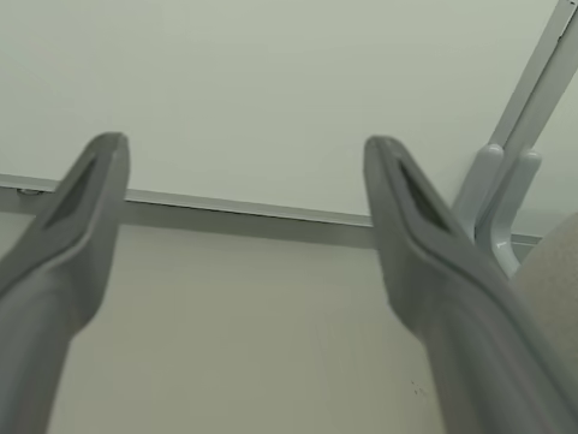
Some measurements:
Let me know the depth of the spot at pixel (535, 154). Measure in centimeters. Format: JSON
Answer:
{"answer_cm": 91.5}
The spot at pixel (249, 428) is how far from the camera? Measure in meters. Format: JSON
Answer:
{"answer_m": 0.682}
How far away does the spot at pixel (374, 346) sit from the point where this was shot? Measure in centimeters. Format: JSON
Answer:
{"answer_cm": 83.3}
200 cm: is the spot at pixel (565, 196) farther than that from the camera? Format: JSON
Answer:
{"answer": false}
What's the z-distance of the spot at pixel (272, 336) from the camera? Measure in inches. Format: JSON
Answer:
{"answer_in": 31.3}
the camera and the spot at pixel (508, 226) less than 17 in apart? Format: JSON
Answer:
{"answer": false}
